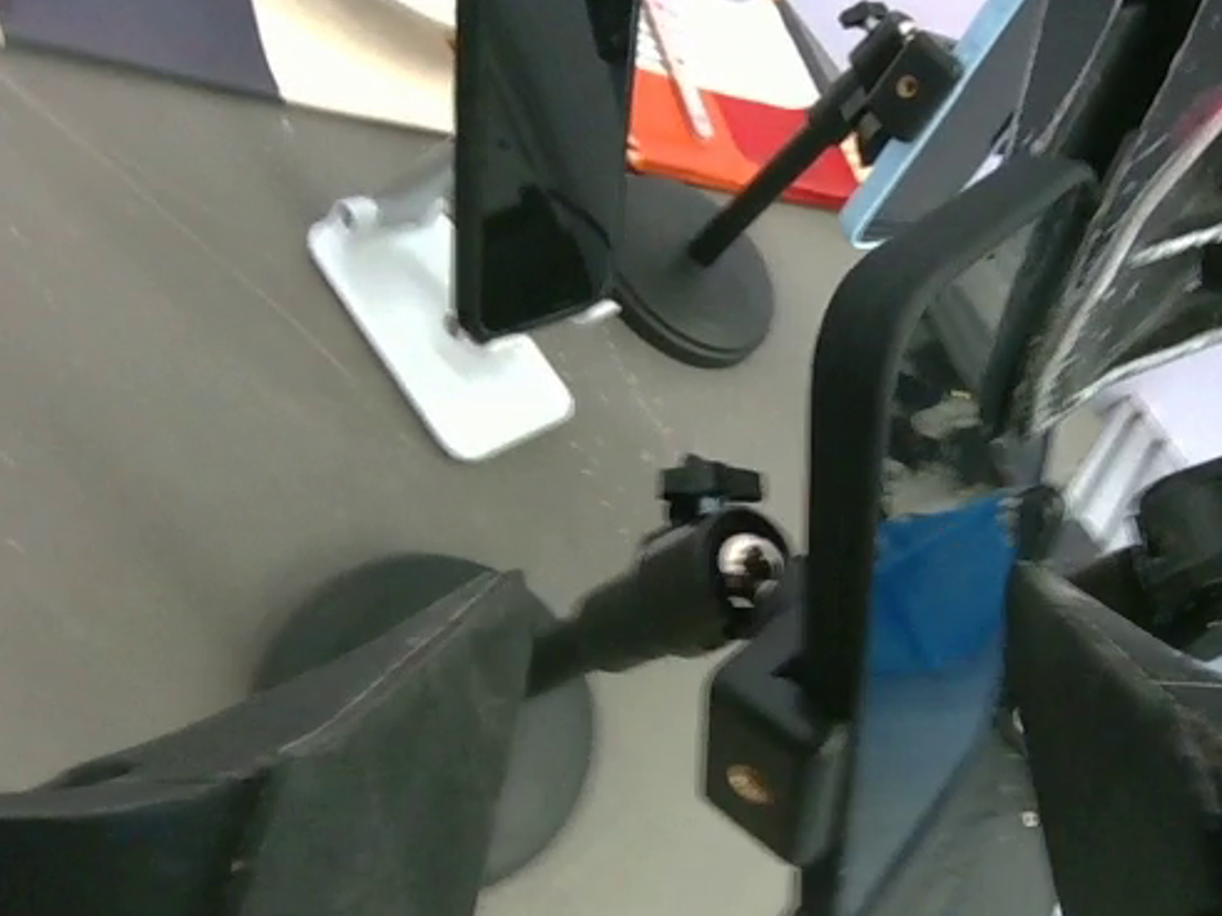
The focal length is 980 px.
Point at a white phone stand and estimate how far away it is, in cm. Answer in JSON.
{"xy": [491, 394], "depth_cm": 39.2}
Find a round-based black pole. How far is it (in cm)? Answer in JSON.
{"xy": [372, 598], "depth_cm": 31.9}
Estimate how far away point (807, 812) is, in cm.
15.8
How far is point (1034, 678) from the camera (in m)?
0.131
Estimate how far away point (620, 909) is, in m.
0.336
